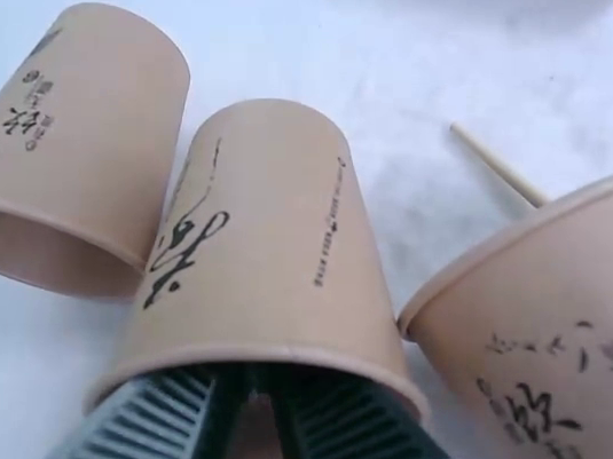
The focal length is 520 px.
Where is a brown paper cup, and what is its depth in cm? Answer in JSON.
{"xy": [47, 197], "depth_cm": 13.1}
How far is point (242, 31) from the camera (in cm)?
19.8
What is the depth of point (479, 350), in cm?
10.1
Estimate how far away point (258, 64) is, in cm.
19.2
